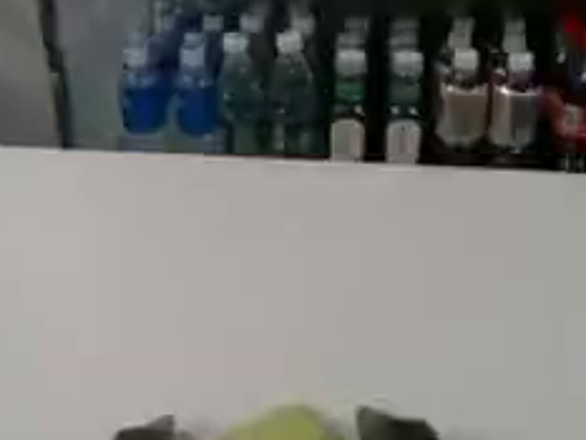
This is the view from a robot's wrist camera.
**Which is farther out, the spot at pixel column 363, row 225 or the spot at pixel column 325, row 358?**
spot at pixel column 363, row 225

**How far is the spot at pixel column 584, row 323 from where the picture was taken? I need it in inches. No need to be exact. Just the number.**
10

**Estimate the camera's range to the spot at pixel column 464, row 111. I need it in inches. No need to be exact. Just the number.**
42

**From the camera's point of view, is the spot at pixel column 265, row 413 more than 20 inches away?**
no

**how far the spot at pixel column 464, row 111 from the spot at pixel column 584, row 323
I need it in inches. No need to be exact. Just the number.**
33

**I need to know if the spot at pixel column 21, row 287 is closer than 20 inches to the camera.**
yes

